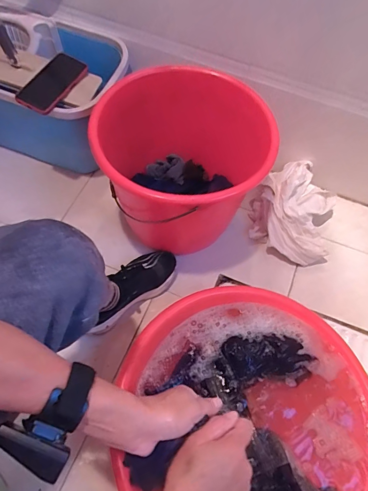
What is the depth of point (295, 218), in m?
0.843
